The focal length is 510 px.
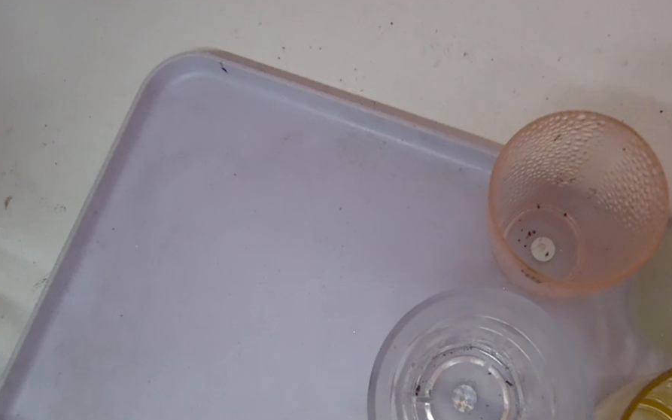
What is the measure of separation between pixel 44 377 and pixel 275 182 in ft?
0.569

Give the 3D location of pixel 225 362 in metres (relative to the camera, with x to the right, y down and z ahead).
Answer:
(-0.063, 0.084, 0.293)

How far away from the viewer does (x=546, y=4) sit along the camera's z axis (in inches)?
12.88

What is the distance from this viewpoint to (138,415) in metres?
0.293

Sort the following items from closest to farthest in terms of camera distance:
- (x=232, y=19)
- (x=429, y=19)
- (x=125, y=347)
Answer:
(x=125, y=347), (x=429, y=19), (x=232, y=19)

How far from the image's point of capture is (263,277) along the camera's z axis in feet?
1.000

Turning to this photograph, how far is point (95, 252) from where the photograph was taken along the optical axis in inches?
13.06

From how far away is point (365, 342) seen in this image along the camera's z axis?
0.921ft

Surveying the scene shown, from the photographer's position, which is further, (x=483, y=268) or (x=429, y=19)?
(x=429, y=19)

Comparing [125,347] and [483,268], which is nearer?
[483,268]

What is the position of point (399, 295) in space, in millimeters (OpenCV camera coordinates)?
(37, 47, 285)

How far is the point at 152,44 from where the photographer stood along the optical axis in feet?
1.232

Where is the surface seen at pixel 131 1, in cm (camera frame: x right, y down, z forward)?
(-13.7, -12.9, 39.0)

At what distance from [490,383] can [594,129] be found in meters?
0.132

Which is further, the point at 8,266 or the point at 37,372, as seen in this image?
the point at 8,266

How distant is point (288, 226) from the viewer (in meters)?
0.312

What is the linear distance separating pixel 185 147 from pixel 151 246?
63 millimetres

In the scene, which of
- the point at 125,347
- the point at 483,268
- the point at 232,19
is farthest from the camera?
the point at 232,19

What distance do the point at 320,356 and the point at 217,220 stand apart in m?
0.102

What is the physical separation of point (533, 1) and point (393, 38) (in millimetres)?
92

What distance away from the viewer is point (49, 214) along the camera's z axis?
350mm

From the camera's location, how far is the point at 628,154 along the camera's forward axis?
0.219 meters

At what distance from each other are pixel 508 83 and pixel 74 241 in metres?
0.281
